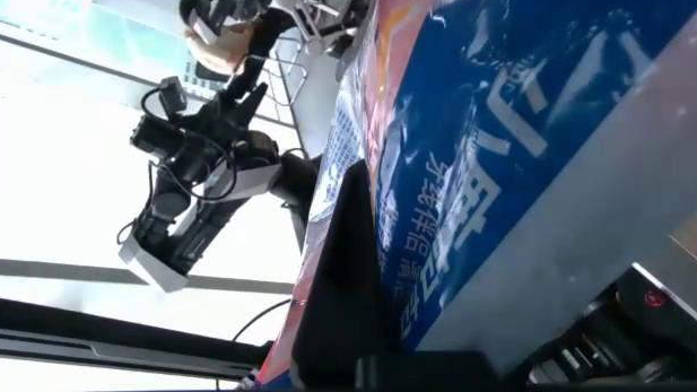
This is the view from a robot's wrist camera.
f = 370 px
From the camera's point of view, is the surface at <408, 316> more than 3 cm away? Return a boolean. True
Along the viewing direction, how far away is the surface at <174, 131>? 56.1 cm
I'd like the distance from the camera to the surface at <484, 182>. 5.6 cm
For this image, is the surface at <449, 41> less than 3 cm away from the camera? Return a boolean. False
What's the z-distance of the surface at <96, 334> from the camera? 30.5 cm
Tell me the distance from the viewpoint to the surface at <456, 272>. 6.0 cm
